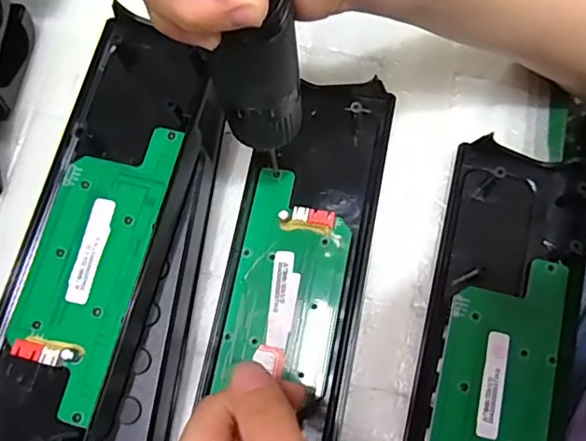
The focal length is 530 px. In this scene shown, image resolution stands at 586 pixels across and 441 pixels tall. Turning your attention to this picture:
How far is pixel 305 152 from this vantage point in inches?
11.45

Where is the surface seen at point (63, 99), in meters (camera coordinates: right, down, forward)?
(-0.134, -0.070, 0.323)

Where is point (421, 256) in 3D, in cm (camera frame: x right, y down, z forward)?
(6.7, 1.9, 27.4)

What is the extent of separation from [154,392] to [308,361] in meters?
0.073

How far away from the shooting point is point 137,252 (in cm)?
24.3

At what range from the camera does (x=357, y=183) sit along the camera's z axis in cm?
28.7

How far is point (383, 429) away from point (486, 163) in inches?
5.81

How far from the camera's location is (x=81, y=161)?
0.260 metres

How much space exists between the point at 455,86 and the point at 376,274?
0.118 m

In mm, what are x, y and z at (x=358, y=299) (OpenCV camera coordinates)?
(34, 41, 269)

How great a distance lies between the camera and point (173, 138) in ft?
0.849

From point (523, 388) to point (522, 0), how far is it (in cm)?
17.1

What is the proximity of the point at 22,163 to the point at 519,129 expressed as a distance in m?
0.283

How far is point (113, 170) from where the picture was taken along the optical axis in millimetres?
257

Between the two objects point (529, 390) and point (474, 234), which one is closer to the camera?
point (529, 390)

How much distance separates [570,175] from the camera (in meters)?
0.273

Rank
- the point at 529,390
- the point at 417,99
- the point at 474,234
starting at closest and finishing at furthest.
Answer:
the point at 529,390
the point at 474,234
the point at 417,99

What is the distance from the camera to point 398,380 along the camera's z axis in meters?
0.256

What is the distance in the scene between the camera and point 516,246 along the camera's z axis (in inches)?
10.53

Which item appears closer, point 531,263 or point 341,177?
point 531,263

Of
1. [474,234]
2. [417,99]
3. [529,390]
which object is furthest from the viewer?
[417,99]

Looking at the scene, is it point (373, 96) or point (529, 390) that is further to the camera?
point (373, 96)

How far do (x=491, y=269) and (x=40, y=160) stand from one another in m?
0.258
